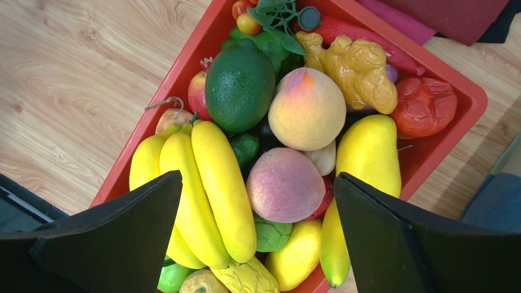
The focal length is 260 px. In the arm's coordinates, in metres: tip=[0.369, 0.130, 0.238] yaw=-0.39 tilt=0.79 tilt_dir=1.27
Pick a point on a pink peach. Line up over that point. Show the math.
Pink peach: at (284, 183)
Spot straight below the gripper: (267, 152)
Error right in the image ≈ 0.016 m
Error up in the image ≈ -0.025 m
Image right, in the arm's axes = (cos(yaw), sin(yaw)) = (cos(-0.39), sin(-0.39)) = (0.925, -0.380)
Image up, in the arm's axes = (-sin(yaw), cos(yaw)) = (0.380, 0.925)
Move = error right × image right + error up × image up = 0.016 × (0.925, -0.380) + (-0.025) × (0.380, 0.925) = (0.005, -0.029) m
Goal = tip + move = (0.369, 0.130) + (0.005, -0.029) = (0.374, 0.101) m
Length of the move = √(0.005² + (-0.029)²) = 0.029 m
Lined up before the move (within 0.02 m)? 0.029 ≥ 0.02, so no
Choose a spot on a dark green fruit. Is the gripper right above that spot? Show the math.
Dark green fruit: at (240, 86)
Spot straight below the gripper: (267, 152)
Error right in the image ≈ -0.022 m
Error up in the image ≈ 0.062 m
Image right, in the arm's axes = (cos(yaw), sin(yaw)) = (cos(-0.39), sin(-0.39)) = (0.925, -0.380)
Image up, in the arm's axes = (-sin(yaw), cos(yaw)) = (0.380, 0.925)
Move = error right × image right + error up × image up = -0.022 × (0.925, -0.380) + 0.062 × (0.380, 0.925) = (0.003, 0.066) m
Goal = tip + move = (0.369, 0.130) + (0.003, 0.066) = (0.372, 0.196) m
Length of the move = √(0.003² + 0.066²) = 0.066 m
Lined up (within 0.02 m)? 0.066 ≥ 0.02, so no
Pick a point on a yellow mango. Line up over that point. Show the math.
Yellow mango: at (369, 152)
Spot straight below the gripper: (267, 152)
Error right in the image ≈ 0.099 m
Error up in the image ≈ -0.001 m
Image right, in the arm's axes = (cos(yaw), sin(yaw)) = (cos(-0.39), sin(-0.39)) = (0.925, -0.380)
Image up, in the arm's axes = (-sin(yaw), cos(yaw)) = (0.380, 0.925)
Move = error right × image right + error up × image up = 0.099 × (0.925, -0.380) + (-0.001) × (0.380, 0.925) = (0.091, -0.039) m
Goal = tip + move = (0.369, 0.130) + (0.091, -0.039) = (0.460, 0.091) m
Length of the move = √(0.091² + (-0.039)²) = 0.099 m
Lined up before the move (within 0.02 m)? 0.099 ≥ 0.02, so no
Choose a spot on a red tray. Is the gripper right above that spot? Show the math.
Red tray: at (469, 97)
Spot straight below the gripper: (267, 152)
Error right in the image ≈ 0.197 m
Error up in the image ≈ 0.052 m
Image right, in the arm's axes = (cos(yaw), sin(yaw)) = (cos(-0.39), sin(-0.39)) = (0.925, -0.380)
Image up, in the arm's axes = (-sin(yaw), cos(yaw)) = (0.380, 0.925)
Move = error right × image right + error up × image up = 0.197 × (0.925, -0.380) + 0.052 × (0.380, 0.925) = (0.202, -0.027) m
Goal = tip + move = (0.369, 0.130) + (0.202, -0.027) = (0.571, 0.103) m
Length of the move = √(0.202² + (-0.027)²) = 0.204 m
Lined up (within 0.02 m)? 0.204 ≥ 0.02, so no
